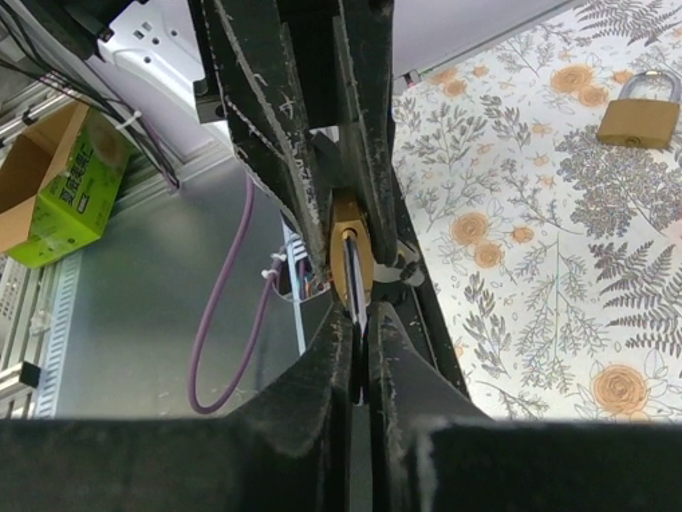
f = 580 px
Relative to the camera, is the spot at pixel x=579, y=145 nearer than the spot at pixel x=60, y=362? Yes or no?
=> Yes.
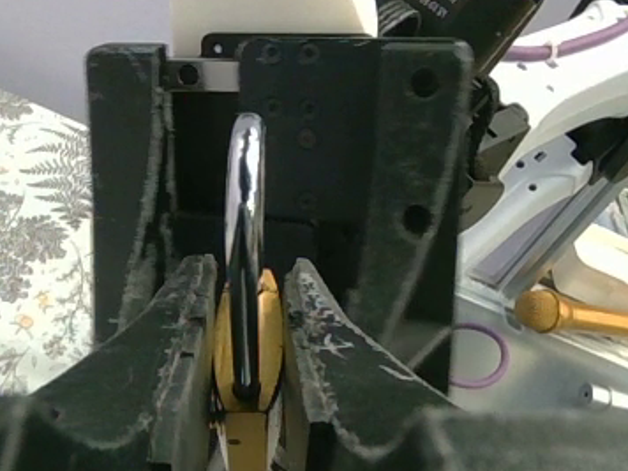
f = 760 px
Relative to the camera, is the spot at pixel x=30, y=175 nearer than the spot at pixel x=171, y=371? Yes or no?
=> No.
